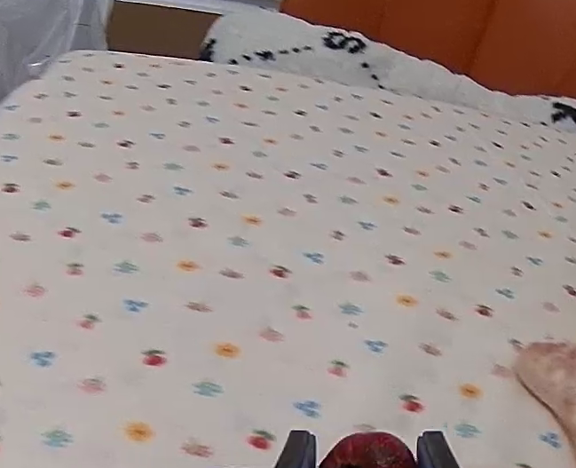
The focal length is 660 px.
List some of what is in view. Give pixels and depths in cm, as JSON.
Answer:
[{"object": "spotted tablecloth", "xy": [217, 249], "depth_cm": 27.6}]

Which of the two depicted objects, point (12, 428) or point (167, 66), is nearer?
point (12, 428)

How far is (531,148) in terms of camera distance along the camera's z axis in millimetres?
457

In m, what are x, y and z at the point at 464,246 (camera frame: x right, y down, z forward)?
(0.085, 0.006, 0.314)

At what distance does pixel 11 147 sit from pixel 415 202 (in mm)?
211

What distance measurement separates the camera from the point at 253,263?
10.64 inches

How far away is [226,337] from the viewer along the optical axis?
23.1 cm

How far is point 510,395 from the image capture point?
23.1cm

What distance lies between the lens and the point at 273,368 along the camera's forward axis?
0.729 feet

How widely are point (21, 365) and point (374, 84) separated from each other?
1.953 feet

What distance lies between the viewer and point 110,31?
5.044 feet

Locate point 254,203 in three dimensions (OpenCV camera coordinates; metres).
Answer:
(-0.016, -0.014, 0.311)

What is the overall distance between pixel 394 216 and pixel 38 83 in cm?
23.1

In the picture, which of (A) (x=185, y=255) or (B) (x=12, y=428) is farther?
(A) (x=185, y=255)

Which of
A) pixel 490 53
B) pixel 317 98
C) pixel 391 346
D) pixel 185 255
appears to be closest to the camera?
pixel 391 346

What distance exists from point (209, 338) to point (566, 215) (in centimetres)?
24.6

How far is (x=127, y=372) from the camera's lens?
0.207m

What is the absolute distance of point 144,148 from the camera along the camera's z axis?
0.338 meters
